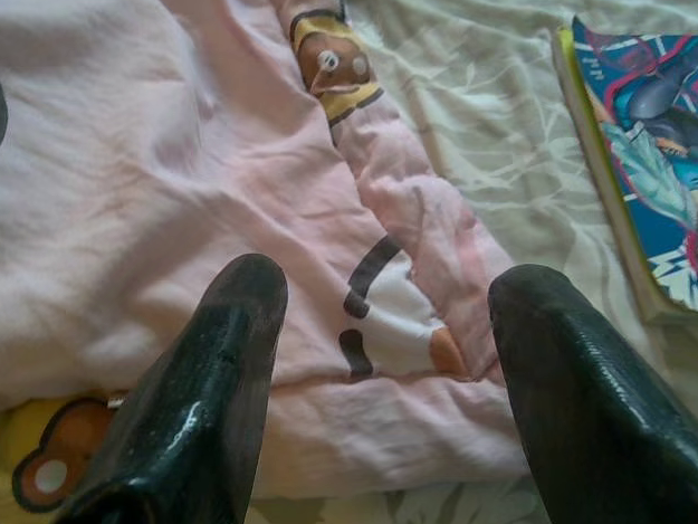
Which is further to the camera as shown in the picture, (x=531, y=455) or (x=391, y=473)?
(x=391, y=473)

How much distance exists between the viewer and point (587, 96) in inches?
10.77

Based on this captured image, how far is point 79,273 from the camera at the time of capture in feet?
0.48

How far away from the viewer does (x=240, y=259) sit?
0.346 feet

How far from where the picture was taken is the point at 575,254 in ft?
0.76

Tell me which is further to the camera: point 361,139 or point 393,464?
point 361,139

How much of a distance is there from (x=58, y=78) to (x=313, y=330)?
139 millimetres

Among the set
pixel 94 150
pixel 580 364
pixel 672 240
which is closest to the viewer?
pixel 580 364

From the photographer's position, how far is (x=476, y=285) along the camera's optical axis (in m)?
0.20

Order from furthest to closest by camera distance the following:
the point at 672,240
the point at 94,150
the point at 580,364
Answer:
1. the point at 672,240
2. the point at 94,150
3. the point at 580,364

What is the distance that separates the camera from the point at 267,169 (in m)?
0.22

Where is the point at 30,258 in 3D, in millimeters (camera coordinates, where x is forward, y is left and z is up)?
(144, 101, 1)

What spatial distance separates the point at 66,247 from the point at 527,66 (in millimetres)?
281

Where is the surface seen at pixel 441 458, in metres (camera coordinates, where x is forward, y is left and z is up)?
(0.179, -0.037, -0.078)

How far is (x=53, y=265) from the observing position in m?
0.14

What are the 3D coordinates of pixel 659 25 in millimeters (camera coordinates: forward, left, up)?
(326, -226, 173)

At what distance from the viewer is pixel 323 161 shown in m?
0.23

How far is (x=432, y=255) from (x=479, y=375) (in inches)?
2.24

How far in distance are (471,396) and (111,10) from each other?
0.23 meters

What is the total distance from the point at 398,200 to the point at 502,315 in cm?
13.3

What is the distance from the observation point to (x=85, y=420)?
0.502 ft

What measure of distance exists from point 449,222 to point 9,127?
178 mm
